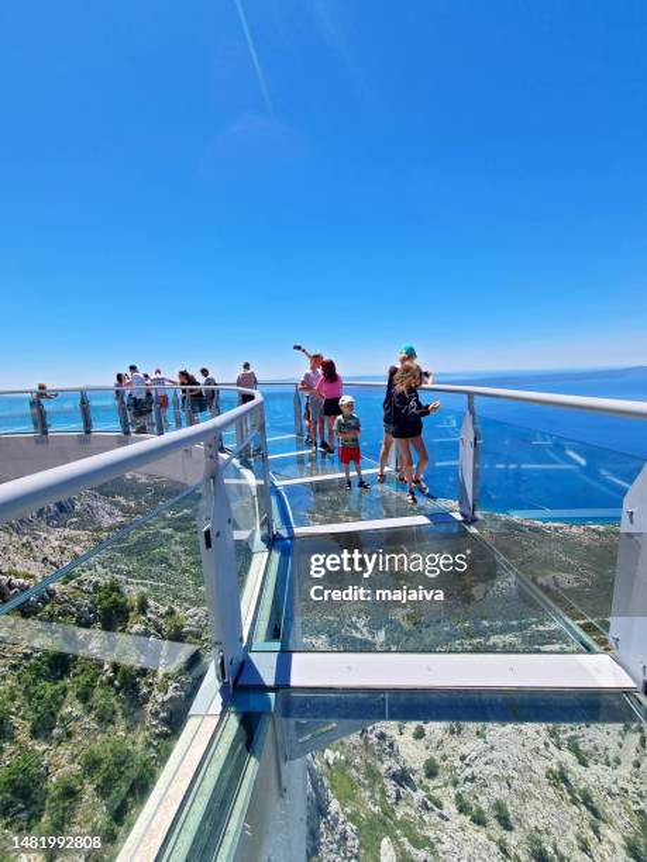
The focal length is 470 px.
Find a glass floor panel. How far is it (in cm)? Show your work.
Pixel: (405, 597)
Edge pixels: (269, 586), (560, 617)
Span in the image = sqrt((560 - 269)**2 + (617 - 586)**2) = 293 px
True span ~ 188.0 cm
Distance = focal length * true span / span in the image = 470 * 188.0 / 293 = 301.6 cm
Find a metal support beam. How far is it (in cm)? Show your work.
Pixel: (434, 672)
Edge pixels: (243, 669), (632, 681)
Span in the image = sqrt((632 - 243)**2 + (681 - 669)**2) = 389 px
True span ~ 200.1 cm
Distance = focal length * true span / span in the image = 470 * 200.1 / 389 = 241.8 cm
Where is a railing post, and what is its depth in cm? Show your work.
Pixel: (220, 569)
Edge pixels: (212, 440), (229, 685)
Span in the image = sqrt((229 - 212)**2 + (685 - 440)**2) = 246 px
True span ~ 117.4 cm
Distance = focal length * true span / span in the image = 470 * 117.4 / 246 = 224.3 cm
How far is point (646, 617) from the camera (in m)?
2.177
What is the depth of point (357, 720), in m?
2.261
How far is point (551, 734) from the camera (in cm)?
215.3
